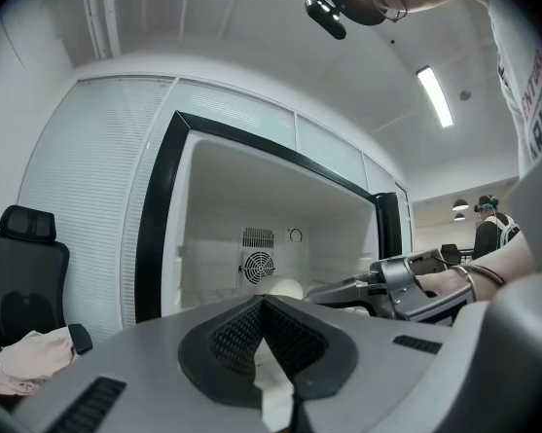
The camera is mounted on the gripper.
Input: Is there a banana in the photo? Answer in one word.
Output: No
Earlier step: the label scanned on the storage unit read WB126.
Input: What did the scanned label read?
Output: The scanned label read WB126.
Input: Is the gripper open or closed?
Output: The gripper looks closed, with its jaws meeting at the far end.
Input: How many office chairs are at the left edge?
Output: There is one office chair at the left edge.
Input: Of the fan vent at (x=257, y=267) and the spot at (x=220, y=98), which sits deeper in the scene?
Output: The spot at (x=220, y=98).
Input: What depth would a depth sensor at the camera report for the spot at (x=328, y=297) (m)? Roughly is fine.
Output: Around 0.16 meters.
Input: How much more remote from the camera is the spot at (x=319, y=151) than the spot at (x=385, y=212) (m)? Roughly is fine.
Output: Around 1.03 meters.
